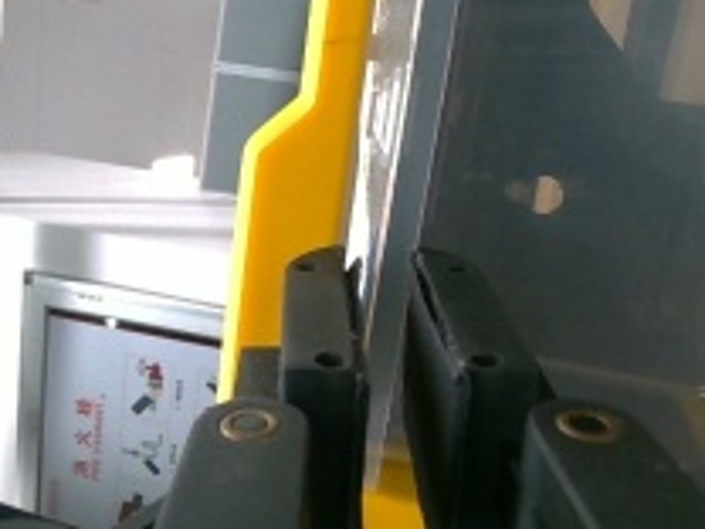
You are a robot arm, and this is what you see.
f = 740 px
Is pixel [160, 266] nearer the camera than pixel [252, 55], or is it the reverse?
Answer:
pixel [160, 266]
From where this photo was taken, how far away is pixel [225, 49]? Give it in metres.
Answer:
1.67 m
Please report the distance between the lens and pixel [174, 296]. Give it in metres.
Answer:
1.28 m
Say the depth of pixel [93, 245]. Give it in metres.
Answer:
1.31 m
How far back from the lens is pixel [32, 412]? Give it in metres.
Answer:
1.38 m
